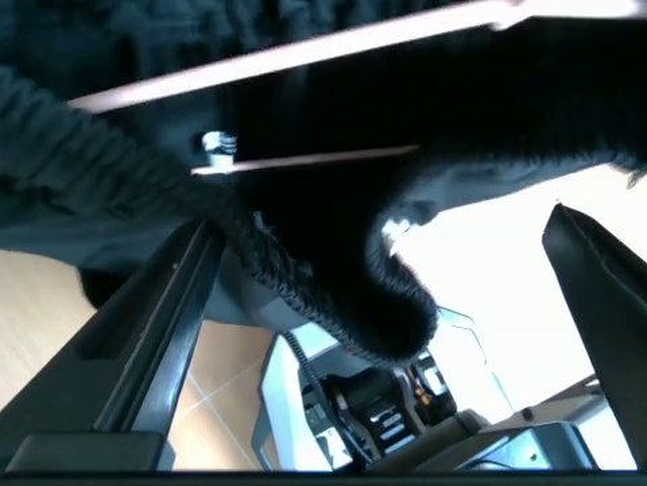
Let me know the depth of the point at 406,424. ~102.1 centimetres
The point at 372,454 from the point at 365,423, distance? ~6.9 centimetres
Can you see whether the point at 365,423 or the point at 515,228 is farther from the camera? the point at 515,228
The point at 372,454 or the point at 558,336, farther from camera? the point at 558,336
Measure the straight-line distance from the point at 595,458 to the point at 560,328. ~109.4 centimetres
